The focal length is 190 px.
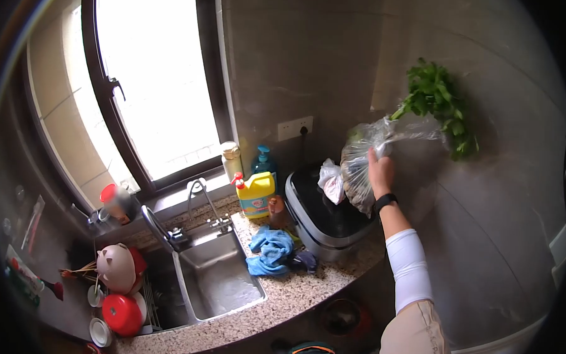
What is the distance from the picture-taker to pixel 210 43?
535 millimetres

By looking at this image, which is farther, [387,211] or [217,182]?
[217,182]

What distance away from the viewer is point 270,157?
2.729ft

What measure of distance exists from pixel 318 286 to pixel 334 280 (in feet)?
0.210

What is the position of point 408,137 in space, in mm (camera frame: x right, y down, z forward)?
(306, -99, 395)

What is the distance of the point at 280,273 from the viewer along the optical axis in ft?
2.082

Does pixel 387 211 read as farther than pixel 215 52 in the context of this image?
No

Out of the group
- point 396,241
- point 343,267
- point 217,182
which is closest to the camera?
point 396,241

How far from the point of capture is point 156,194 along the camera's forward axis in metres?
0.812

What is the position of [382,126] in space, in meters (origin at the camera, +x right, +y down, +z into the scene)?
(0.250, -0.127, 0.430)

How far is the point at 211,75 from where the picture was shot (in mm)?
631

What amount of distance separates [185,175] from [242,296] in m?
0.630

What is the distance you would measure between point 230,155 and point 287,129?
0.265m

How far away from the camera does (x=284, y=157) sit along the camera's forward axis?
2.744 feet

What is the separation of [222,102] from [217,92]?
0.151 ft

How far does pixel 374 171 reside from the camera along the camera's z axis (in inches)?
17.36

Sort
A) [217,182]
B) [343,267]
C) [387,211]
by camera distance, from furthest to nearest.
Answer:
[217,182], [343,267], [387,211]

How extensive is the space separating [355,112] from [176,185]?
97.9 centimetres

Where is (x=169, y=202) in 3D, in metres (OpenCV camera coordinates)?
(-0.526, 0.116, 0.776)

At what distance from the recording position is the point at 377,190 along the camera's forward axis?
1.372 ft

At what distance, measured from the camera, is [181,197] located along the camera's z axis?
809 millimetres

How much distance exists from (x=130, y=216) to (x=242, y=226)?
1.778ft
